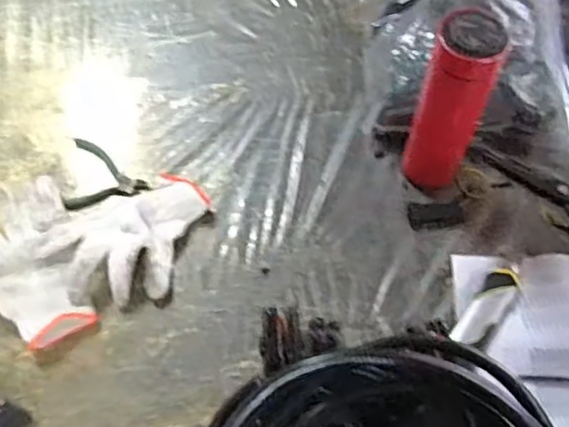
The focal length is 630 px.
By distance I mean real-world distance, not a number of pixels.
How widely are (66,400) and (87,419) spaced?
0.029 meters

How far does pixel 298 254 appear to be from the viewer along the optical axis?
0.715 m

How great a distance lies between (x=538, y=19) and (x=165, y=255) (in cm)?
55.4

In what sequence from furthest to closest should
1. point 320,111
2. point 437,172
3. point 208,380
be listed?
point 320,111 > point 437,172 > point 208,380

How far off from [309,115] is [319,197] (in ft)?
0.400

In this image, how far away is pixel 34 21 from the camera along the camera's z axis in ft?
2.906

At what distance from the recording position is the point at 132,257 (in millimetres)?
665

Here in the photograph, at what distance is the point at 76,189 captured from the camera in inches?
29.77

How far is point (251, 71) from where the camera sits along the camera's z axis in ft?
2.724

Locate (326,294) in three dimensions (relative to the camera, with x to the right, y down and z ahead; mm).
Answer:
(45, 86, 697)

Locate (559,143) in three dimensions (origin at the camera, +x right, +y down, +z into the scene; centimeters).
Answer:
(31.9, -8.3, 73.5)

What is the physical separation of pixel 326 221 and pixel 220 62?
27.1 cm

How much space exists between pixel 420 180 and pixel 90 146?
1.345 feet

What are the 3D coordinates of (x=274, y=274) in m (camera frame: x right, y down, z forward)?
(-0.011, 0.066, 0.705)

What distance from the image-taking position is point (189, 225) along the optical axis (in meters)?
0.718

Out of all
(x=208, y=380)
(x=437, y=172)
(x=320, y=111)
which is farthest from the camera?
(x=320, y=111)

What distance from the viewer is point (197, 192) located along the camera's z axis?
71.7 centimetres

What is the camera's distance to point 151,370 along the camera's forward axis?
65.6 cm

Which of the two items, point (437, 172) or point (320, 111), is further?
point (320, 111)

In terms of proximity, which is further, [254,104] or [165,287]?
[254,104]

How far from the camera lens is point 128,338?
67.7cm

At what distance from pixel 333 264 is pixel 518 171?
0.250 metres
